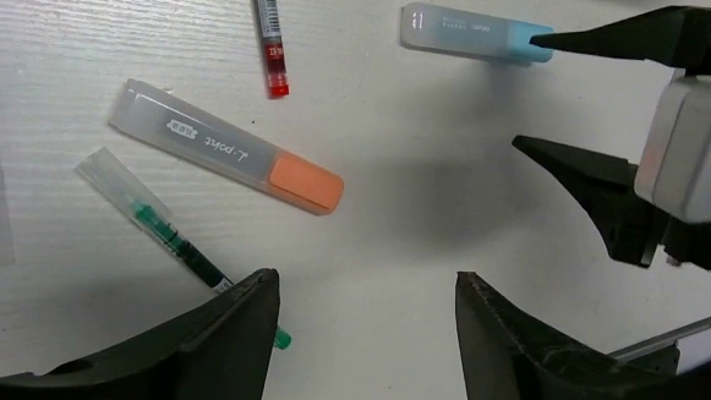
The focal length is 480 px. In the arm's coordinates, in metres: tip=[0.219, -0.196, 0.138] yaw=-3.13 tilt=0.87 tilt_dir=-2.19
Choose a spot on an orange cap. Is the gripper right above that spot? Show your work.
Orange cap: pixel (297, 180)
Where the gripper would land: (234, 216)
Error right in the image ≈ 0.030 m
Error up in the image ≈ 0.019 m
Image right, in the arm's axes = (cos(yaw), sin(yaw)) = (cos(-3.13), sin(-3.13)) = (-1.000, -0.012)
Image up, in the arm's axes = (-sin(yaw), cos(yaw)) = (0.012, -1.000)
Move = error right × image right + error up × image up = 0.030 × (-1.000, -0.012) + 0.019 × (0.012, -1.000) = (-0.030, -0.019) m
Target = tip + move = (0.219, -0.196) + (-0.030, -0.019) = (0.189, -0.215) m
Distance to move = √((-0.030)² + (-0.019)²) = 0.036 m
Lined up (within 0.02 m)? 0.036 ≥ 0.02, so no
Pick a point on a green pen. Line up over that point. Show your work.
Green pen: pixel (102, 168)
Where the gripper would land: (234, 216)
Error right in the image ≈ -0.058 m
Error up in the image ≈ 0.029 m
Image right, in the arm's axes = (cos(yaw), sin(yaw)) = (cos(-3.13), sin(-3.13)) = (-1.000, -0.012)
Image up, in the arm's axes = (-sin(yaw), cos(yaw)) = (0.012, -1.000)
Move = error right × image right + error up × image up = -0.058 × (-1.000, -0.012) + 0.029 × (0.012, -1.000) = (0.058, -0.028) m
Target = tip + move = (0.219, -0.196) + (0.058, -0.028) = (0.277, -0.224) m
Distance to move = √(0.058² + (-0.028)²) = 0.064 m
Lined up already (within 0.02 m)? 0.064 ≥ 0.02, so no
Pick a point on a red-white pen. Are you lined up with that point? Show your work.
Red-white pen: pixel (267, 15)
Where the gripper would land: (234, 216)
Error right in the image ≈ 0.018 m
Error up in the image ≈ 0.099 m
Image right, in the arm's axes = (cos(yaw), sin(yaw)) = (cos(-3.13), sin(-3.13)) = (-1.000, -0.012)
Image up, in the arm's axes = (-sin(yaw), cos(yaw)) = (0.012, -1.000)
Move = error right × image right + error up × image up = 0.018 × (-1.000, -0.012) + 0.099 × (0.012, -1.000) = (-0.017, -0.099) m
Target = tip + move = (0.219, -0.196) + (-0.017, -0.099) = (0.202, -0.295) m
Distance to move = √((-0.017)² + (-0.099)²) = 0.100 m
Lined up (within 0.02 m)? 0.100 ≥ 0.02, so no
